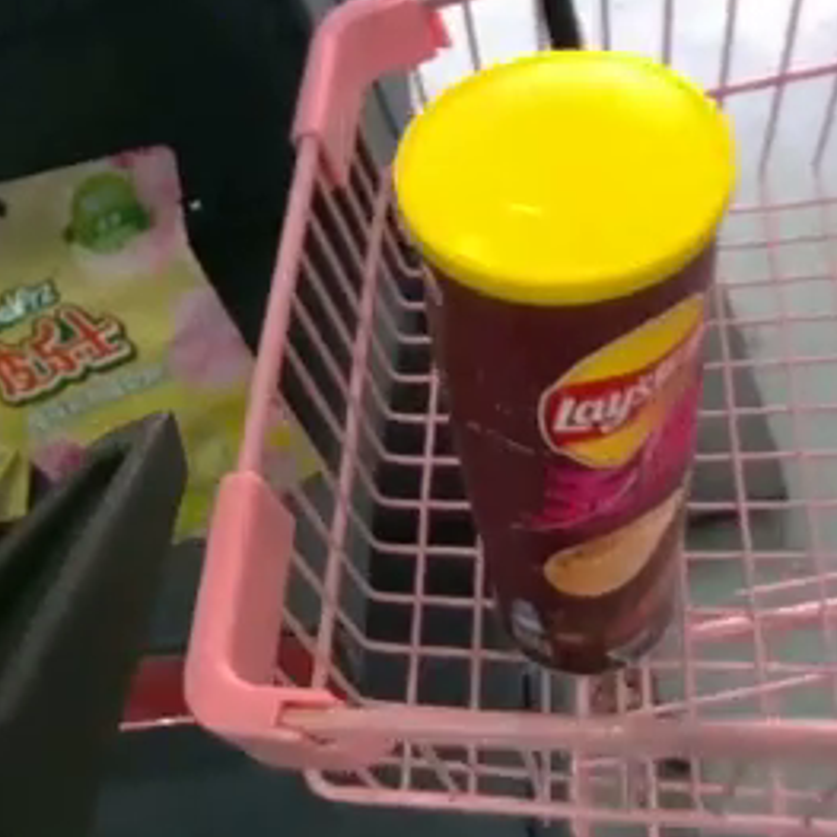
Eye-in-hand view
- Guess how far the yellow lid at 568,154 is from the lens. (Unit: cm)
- 21.2 cm, roughly.
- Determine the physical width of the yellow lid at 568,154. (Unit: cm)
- Best guess: 6.8 cm.
